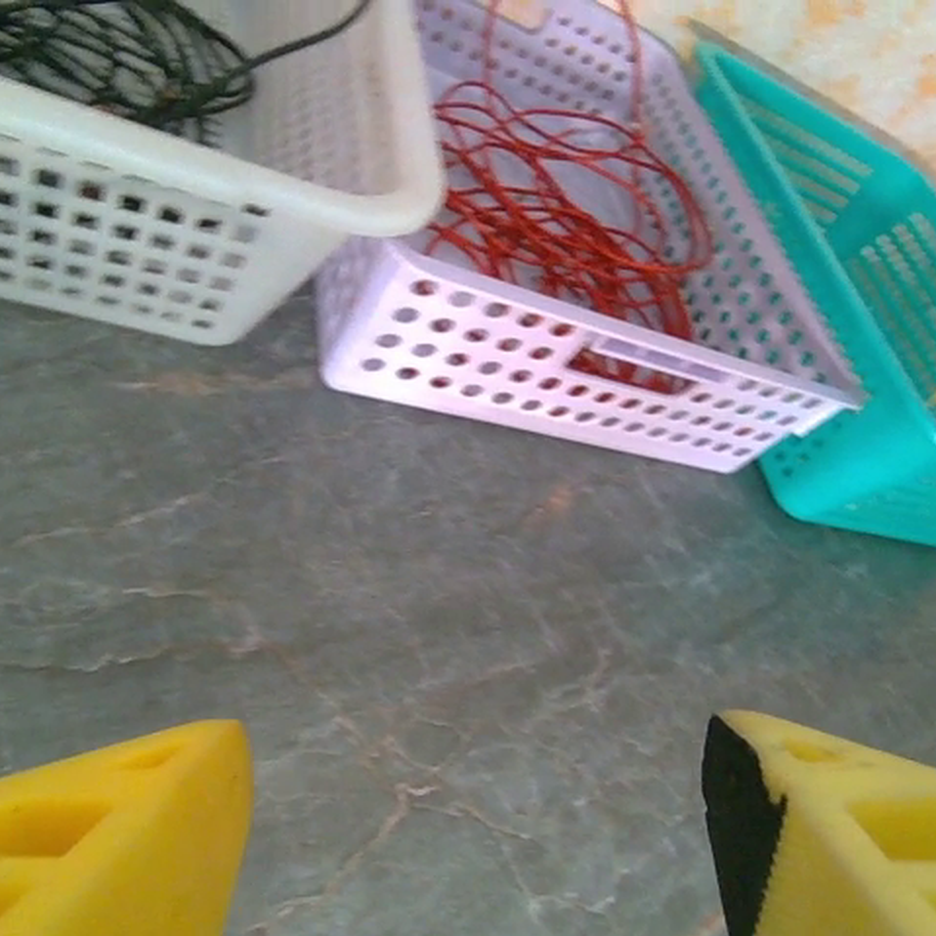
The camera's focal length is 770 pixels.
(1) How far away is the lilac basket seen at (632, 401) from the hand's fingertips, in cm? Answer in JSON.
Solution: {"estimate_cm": 27.2}
